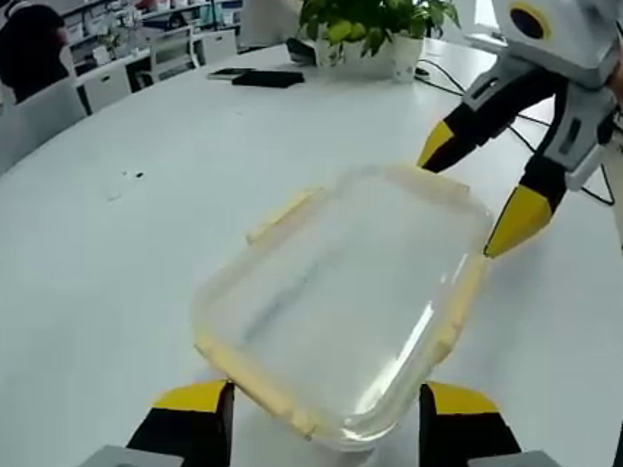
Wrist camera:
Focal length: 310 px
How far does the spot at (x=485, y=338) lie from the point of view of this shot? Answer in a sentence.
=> The spot at (x=485, y=338) is at a depth of 0.184 meters.
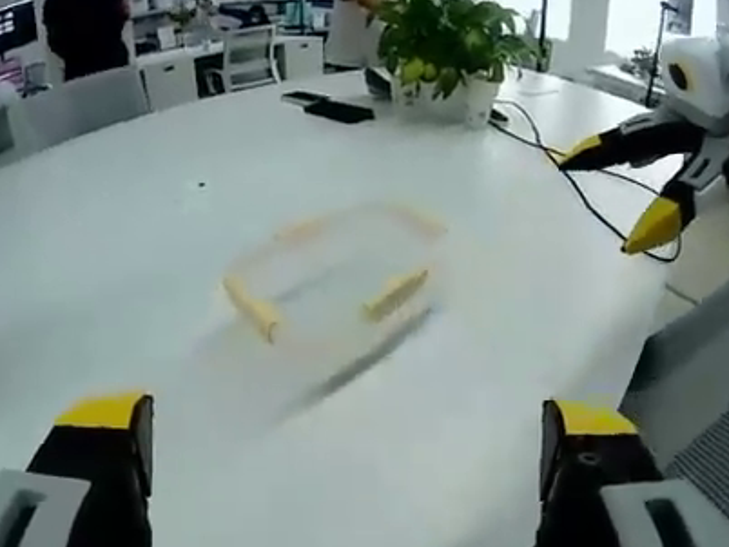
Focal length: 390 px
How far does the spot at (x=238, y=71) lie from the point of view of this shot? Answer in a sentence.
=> The spot at (x=238, y=71) is at a depth of 2.784 meters.
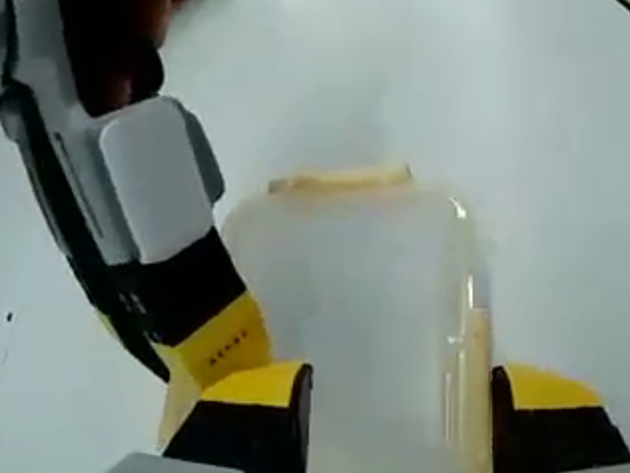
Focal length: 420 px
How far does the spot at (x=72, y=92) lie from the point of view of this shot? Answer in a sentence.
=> The spot at (x=72, y=92) is at a depth of 0.072 meters.
